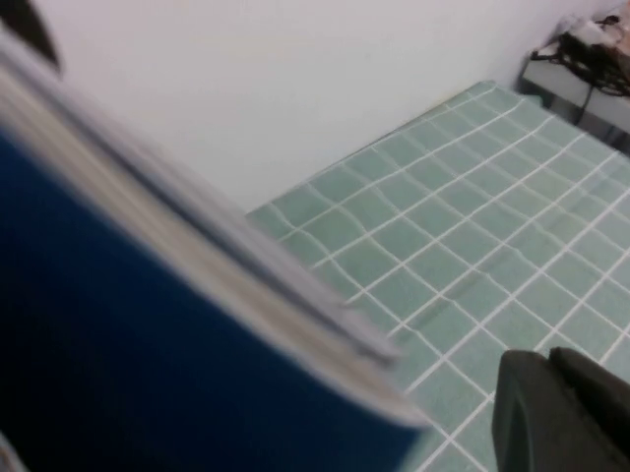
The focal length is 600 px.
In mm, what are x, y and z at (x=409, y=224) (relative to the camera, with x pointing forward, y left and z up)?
(613, -95, 17)

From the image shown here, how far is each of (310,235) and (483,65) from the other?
0.40 m

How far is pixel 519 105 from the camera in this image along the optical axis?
86.1cm

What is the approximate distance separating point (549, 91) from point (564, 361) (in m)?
0.91

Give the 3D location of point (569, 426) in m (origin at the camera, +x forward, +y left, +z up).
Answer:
(0.085, -0.036, -0.026)

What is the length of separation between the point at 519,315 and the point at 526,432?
0.48 metres

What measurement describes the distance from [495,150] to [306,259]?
341 mm

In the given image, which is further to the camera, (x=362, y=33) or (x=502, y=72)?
(x=502, y=72)

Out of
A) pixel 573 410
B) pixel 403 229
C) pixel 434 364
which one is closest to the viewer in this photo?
pixel 573 410

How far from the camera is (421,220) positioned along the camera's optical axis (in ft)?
2.04

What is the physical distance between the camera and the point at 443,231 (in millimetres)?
615

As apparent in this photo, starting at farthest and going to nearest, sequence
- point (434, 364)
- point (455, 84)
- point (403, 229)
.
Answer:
point (455, 84), point (403, 229), point (434, 364)

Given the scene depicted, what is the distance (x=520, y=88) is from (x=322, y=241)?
54.6 cm

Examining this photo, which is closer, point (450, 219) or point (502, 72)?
point (450, 219)

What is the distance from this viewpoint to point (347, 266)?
549 mm

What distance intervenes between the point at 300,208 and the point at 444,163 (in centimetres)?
21.2

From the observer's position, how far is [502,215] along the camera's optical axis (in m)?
0.66

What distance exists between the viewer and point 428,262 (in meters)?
0.58

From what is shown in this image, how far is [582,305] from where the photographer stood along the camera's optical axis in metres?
0.57

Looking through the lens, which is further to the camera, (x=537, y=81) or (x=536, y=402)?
(x=537, y=81)

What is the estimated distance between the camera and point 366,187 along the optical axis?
25.38 inches

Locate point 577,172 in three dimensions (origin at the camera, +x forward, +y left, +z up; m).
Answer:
(0.757, -0.326, 0.087)

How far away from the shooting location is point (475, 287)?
0.56 metres
